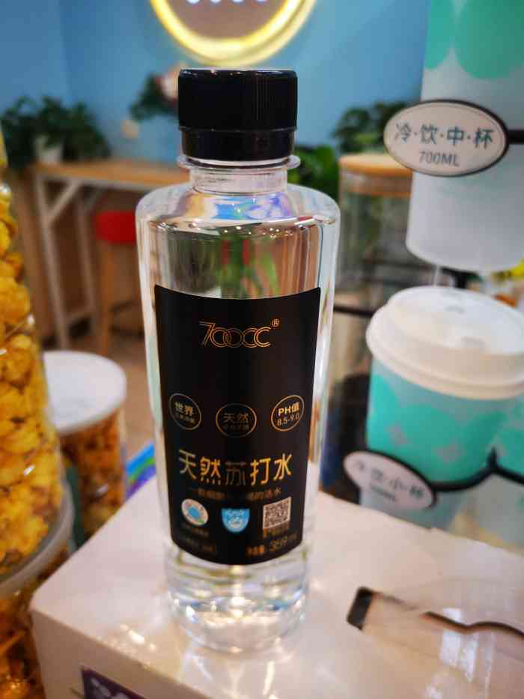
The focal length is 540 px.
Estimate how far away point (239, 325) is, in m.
0.151
